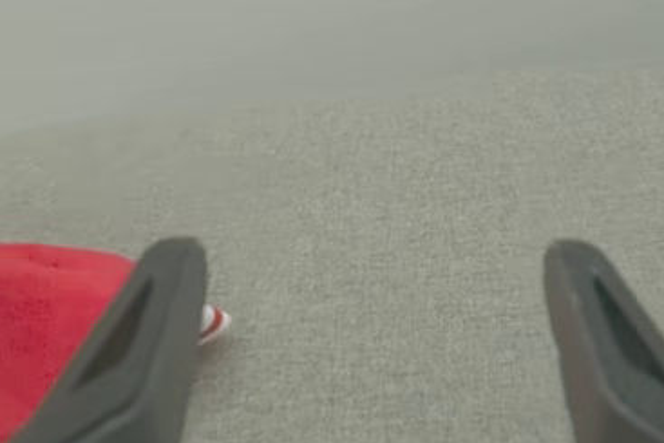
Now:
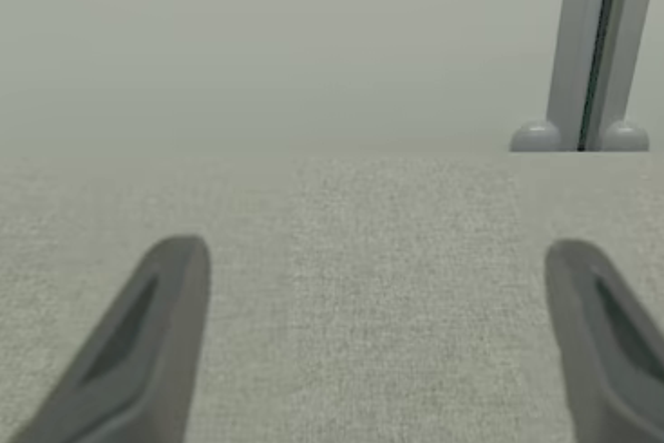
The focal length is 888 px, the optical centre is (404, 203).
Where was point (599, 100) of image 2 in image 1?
out of view
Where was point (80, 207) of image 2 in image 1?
[306, 127]
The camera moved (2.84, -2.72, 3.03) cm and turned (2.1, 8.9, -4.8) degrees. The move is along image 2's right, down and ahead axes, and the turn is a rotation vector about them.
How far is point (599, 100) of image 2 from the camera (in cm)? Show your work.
Same point in image 1: out of view, so can't triangulate
Estimated depth ≈ 70.1 cm
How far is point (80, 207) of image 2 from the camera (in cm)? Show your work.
Same point in image 1: (306, 127)
Lens distortion: small
Without the rotation = (306, 127) rotated by (-2.1, -8.9, 4.8) degrees = (169, 144)
Shift in x = 169 − 80 = 89 px
Pixels from centre = 169 − 404 = -235 px
Depth = (focal length × move right − pixels from centre × move ahead) / shift = (888 × 2.84 − (-235) × 3.03) / 89 = (2521.92 − (-712.05)) / 89 = 3233.97 / 89 = 36.3 cm
